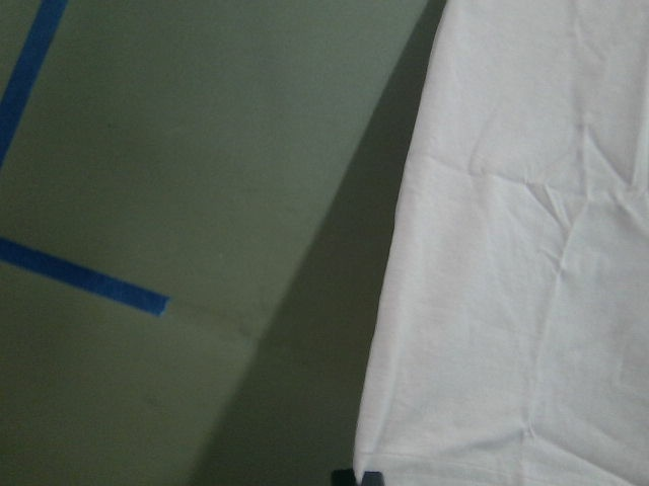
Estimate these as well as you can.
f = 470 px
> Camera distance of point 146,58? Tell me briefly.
Point 146,58 lies at roughly 216 mm from the camera.
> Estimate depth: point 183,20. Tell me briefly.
The z-distance from the camera to point 183,20 is 217 mm.
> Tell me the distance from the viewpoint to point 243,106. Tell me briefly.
The z-distance from the camera to point 243,106 is 221 mm.
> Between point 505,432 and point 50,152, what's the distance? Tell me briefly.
The distance of point 505,432 from point 50,152 is about 249 mm.
